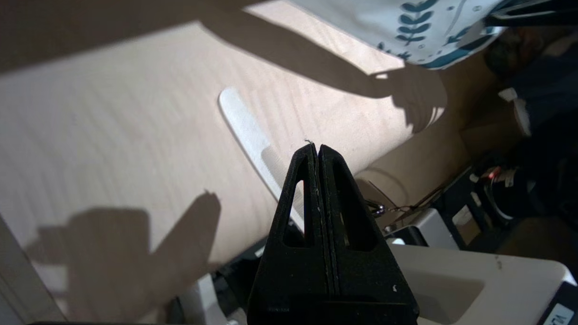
<question>Relative to the camera, is the comb near column 252, row 132 nearer than the spot at column 337, row 87?</question>
<answer>Yes</answer>
<question>what is distance of the spot at column 235, row 274 to the camera
Use millimeters.</question>
<answer>813 mm</answer>
<question>Which is farther out, the spot at column 65, row 232 or the spot at column 379, row 100?</question>
<answer>The spot at column 379, row 100</answer>
<question>distance camera the spot at column 511, row 314
Use millimeters.</question>
<answer>237 mm</answer>
<question>how far away is the comb near column 252, row 132 from the spot at column 235, row 274
Use millimeters.</question>
<answer>623 mm</answer>
<question>Tell me the distance between the spot at column 65, row 232 and the spot at column 511, row 314. Use millimeters.</question>
<answer>343 mm</answer>
